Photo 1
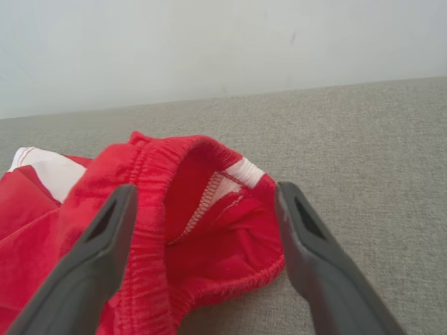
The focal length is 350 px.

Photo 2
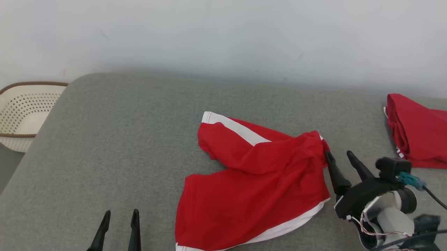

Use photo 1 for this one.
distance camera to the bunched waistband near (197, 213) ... 18 centimeters.
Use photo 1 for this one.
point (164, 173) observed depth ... 13 centimeters.
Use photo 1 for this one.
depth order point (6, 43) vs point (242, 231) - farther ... Point (6, 43).
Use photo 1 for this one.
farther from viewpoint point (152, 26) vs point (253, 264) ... Point (152, 26).
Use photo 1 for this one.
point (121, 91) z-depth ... 57 centimeters.
